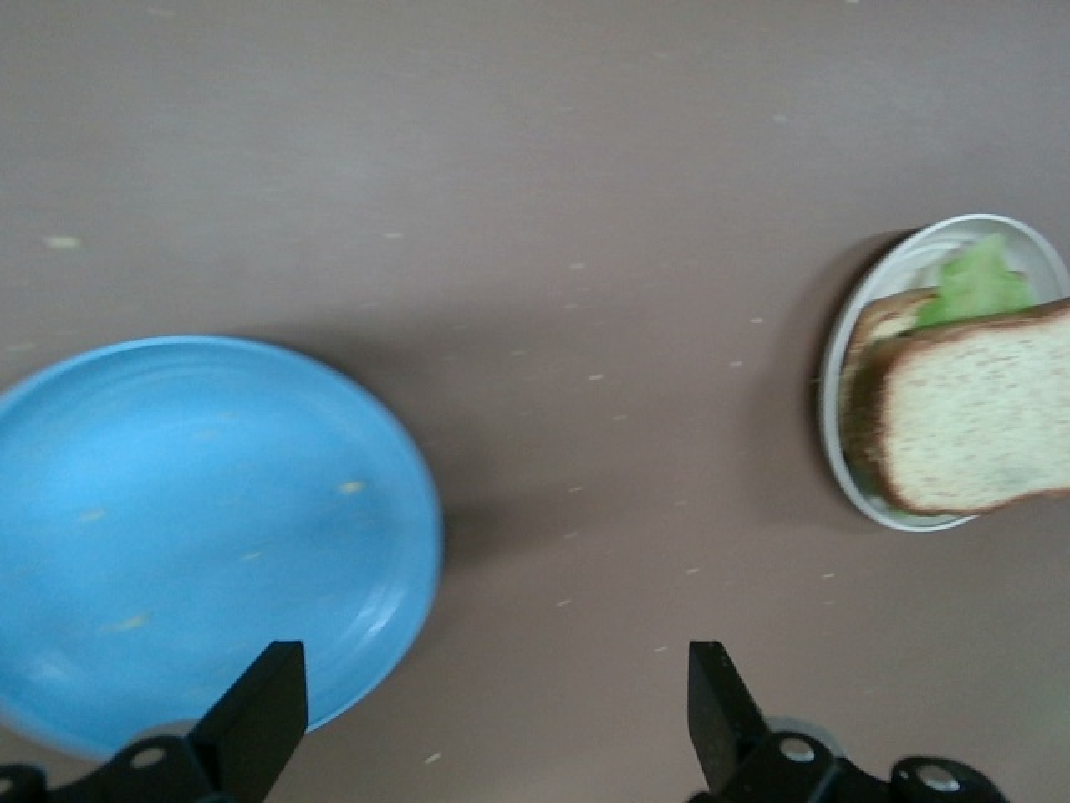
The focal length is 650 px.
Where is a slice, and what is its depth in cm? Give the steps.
Location: (960, 405)
Opposite edges: (949, 325), (986, 510)
Size in pixels = sqrt((986 - 949)**2 + (510 - 325)**2) = 189 px
True size ~ 11.2 cm
Depth = focal length * true size / size in pixels = 650 * 11.2 / 189 = 38.5 cm
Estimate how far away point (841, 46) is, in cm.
35.4
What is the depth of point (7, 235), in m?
0.256
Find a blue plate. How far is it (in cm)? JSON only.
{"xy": [213, 501], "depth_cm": 29.5}
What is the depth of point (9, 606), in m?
0.273
